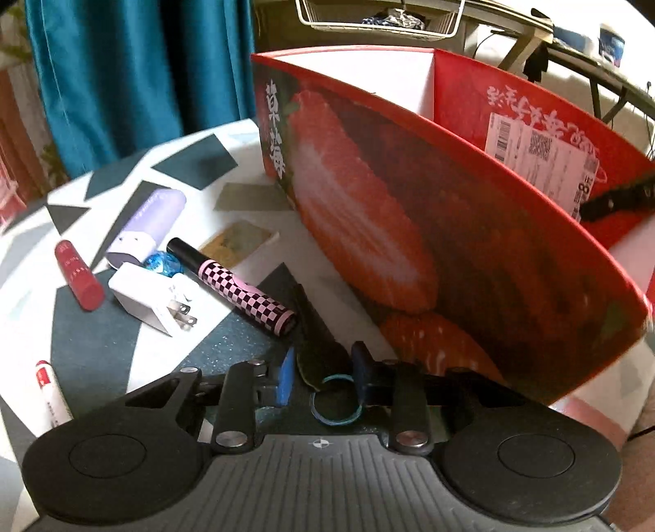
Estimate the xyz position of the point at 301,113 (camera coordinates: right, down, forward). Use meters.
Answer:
(-0.011, -0.090, 0.151)

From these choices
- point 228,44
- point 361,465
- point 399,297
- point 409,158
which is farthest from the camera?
point 228,44

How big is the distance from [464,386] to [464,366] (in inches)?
0.99

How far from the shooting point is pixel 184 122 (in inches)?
16.02

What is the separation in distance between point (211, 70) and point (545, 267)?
0.486 meters

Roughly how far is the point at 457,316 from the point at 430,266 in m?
0.020

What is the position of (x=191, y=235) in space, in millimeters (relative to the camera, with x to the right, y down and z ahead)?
(-105, -34, 230)

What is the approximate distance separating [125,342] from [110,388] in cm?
3.3

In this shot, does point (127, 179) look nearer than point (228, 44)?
Yes

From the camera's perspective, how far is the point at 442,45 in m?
0.507

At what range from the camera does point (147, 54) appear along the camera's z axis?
28.0 centimetres

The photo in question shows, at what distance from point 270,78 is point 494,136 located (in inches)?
8.31

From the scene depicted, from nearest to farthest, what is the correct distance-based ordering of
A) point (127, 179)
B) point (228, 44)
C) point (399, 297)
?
1. point (399, 297)
2. point (127, 179)
3. point (228, 44)

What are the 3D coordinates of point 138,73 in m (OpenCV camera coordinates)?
(-0.245, -0.272, 0.287)

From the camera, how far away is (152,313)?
15.3 cm

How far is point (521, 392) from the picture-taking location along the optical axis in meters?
0.078

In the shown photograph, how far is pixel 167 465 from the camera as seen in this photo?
0.047 m

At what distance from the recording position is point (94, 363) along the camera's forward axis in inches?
6.00

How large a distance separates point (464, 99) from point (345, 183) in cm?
22.3

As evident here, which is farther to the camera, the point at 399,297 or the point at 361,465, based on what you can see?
the point at 399,297

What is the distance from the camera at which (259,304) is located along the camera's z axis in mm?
170

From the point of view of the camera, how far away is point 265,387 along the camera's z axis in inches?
3.73

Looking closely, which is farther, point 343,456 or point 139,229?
point 139,229
